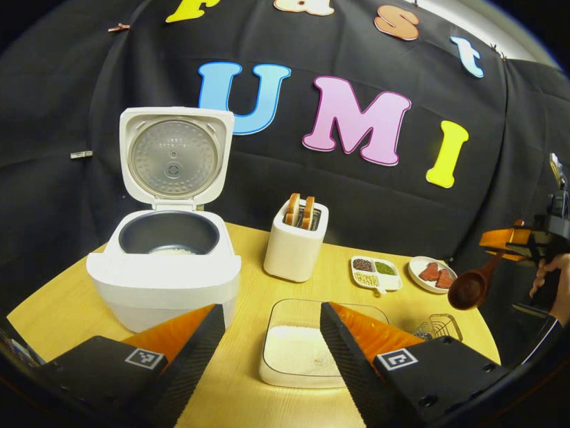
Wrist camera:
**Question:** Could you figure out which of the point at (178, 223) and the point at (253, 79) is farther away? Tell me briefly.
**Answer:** The point at (253, 79).

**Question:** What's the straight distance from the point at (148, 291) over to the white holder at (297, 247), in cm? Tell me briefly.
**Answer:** 33.9 cm

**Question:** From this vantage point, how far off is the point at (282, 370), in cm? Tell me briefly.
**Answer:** I'd say 29.0 cm.

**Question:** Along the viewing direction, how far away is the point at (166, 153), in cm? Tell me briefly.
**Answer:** 40.0 cm, roughly.

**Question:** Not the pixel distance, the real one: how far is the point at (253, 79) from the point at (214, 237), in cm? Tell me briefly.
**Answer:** I'd say 59.9 cm.

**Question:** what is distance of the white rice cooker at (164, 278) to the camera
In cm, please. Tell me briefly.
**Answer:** Estimated at 23.3 cm.

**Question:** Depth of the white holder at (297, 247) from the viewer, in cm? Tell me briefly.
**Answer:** The white holder at (297, 247) sits about 49.6 cm away.

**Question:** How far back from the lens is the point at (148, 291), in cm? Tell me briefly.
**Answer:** 21.8 cm.

